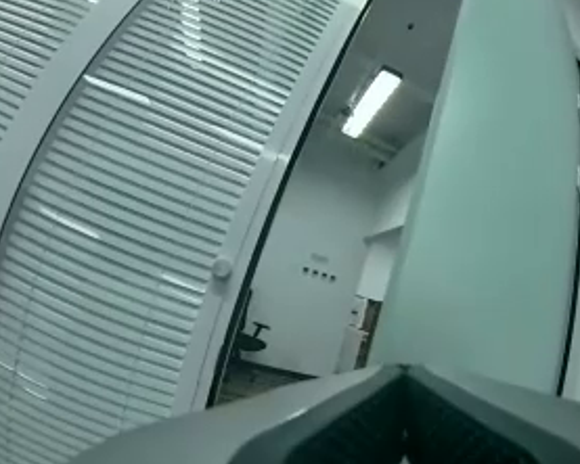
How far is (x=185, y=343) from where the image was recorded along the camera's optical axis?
1.658 feet

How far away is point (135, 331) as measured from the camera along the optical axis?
499 mm

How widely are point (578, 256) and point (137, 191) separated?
1.000 m

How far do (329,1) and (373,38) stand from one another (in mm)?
2186

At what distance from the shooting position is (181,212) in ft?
1.742

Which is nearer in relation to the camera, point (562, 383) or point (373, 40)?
point (562, 383)

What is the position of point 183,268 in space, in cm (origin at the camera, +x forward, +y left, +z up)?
(52.0, 16.8, -5.7)

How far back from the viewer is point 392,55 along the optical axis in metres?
2.448

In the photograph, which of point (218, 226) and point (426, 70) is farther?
point (426, 70)

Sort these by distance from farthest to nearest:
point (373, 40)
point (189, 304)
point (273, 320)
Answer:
point (273, 320)
point (373, 40)
point (189, 304)

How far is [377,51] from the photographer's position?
2477 mm

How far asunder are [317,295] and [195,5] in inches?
123.69

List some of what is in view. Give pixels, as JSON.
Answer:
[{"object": "door", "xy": [503, 168]}]

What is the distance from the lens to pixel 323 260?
139.00 inches

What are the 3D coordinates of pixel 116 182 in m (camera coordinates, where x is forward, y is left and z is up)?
(0.520, 0.284, 0.075)

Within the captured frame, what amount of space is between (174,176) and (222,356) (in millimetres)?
293

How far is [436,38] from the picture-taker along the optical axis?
210.0 cm

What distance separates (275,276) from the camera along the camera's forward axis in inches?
134.80
